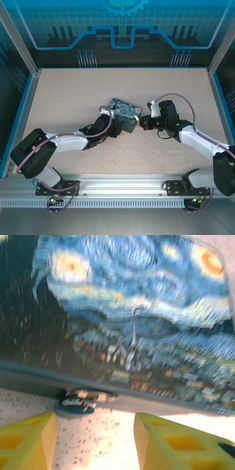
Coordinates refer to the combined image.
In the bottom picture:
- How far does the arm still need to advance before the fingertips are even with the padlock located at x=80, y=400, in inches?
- 0.5 inches
